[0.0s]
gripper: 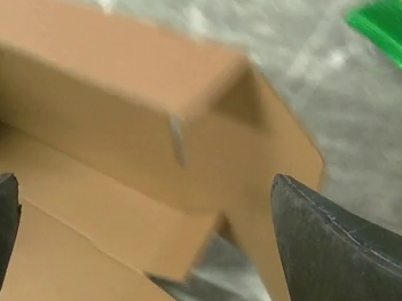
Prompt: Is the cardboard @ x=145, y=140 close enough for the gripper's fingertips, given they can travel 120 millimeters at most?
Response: No

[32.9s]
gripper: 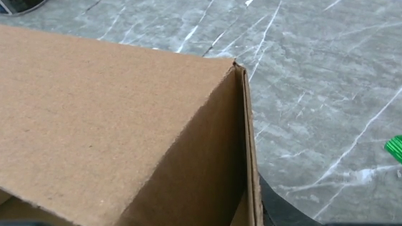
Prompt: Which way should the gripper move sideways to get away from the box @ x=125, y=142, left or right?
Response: Right

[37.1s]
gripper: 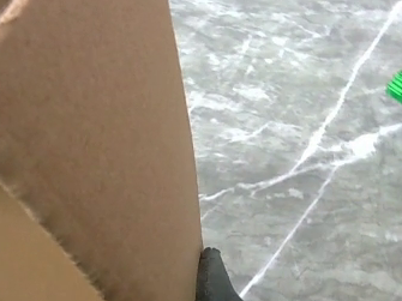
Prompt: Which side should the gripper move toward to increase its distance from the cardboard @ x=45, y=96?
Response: Right

